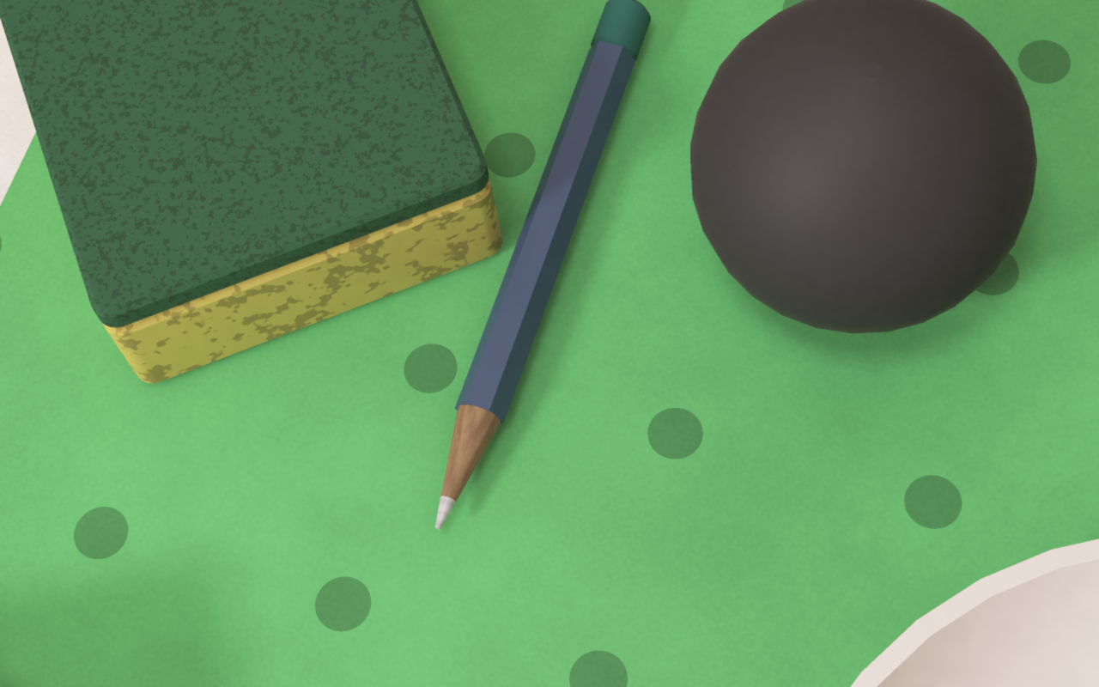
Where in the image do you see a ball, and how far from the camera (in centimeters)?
[863, 162], 29.4 centimeters

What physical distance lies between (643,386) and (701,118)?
0.050m

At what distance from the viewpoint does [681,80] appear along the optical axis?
365 mm

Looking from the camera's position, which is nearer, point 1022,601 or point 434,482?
point 1022,601

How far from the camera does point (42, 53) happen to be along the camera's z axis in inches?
13.45

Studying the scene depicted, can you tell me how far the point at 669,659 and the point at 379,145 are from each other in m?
0.099

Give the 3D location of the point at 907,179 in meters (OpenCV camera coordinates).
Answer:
(0.054, -0.025, 0.294)

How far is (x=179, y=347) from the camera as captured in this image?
337 mm

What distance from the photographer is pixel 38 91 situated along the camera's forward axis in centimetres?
33.8

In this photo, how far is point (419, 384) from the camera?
0.343 m

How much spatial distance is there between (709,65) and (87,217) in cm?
11.9

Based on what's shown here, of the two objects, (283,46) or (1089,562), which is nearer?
(1089,562)

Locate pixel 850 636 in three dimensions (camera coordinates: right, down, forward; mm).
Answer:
(49, 48, 318)

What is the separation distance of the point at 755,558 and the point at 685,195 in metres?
0.070

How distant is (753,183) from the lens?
303 mm

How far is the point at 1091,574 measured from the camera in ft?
0.944

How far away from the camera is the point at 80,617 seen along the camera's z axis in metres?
0.329
